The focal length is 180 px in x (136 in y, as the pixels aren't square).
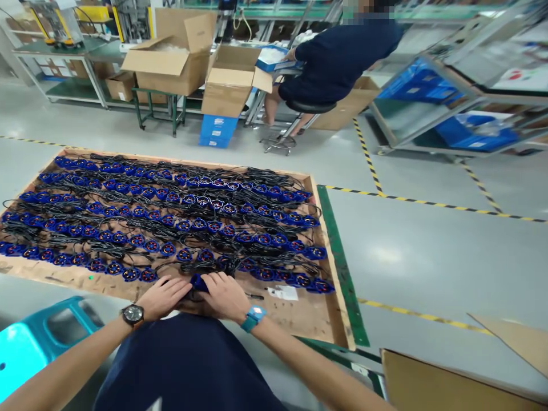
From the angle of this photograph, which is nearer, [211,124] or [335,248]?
[335,248]

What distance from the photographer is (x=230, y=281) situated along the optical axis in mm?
467

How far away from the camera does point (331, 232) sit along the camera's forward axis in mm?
897

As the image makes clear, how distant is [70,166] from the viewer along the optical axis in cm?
46.7

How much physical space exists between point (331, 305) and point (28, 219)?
99.8cm

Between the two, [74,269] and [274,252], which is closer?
[74,269]

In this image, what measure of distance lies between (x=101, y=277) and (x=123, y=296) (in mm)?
99

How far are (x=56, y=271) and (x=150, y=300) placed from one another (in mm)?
337

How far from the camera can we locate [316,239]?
2.491 ft

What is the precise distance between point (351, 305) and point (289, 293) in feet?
0.750

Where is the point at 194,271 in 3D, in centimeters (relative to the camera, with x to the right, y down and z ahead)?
(-20.7, 25.7, 49.8)

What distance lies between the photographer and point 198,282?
45.3 centimetres

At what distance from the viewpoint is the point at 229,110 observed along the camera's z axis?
5.342 ft

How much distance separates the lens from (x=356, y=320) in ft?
2.422

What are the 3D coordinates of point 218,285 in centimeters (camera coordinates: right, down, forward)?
(-11.9, 25.8, 43.7)

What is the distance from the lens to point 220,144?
206.1cm

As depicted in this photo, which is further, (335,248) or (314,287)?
(335,248)

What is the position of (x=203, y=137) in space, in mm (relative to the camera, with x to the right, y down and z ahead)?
(-691, -1014, 1913)

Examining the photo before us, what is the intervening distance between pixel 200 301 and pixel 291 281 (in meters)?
0.270

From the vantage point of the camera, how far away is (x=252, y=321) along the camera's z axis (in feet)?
1.336

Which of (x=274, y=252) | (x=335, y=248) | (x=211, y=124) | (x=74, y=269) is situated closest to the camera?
(x=74, y=269)

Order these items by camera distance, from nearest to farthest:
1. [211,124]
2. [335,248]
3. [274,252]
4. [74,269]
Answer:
[74,269], [274,252], [335,248], [211,124]

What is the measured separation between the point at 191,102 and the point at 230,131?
0.859 metres
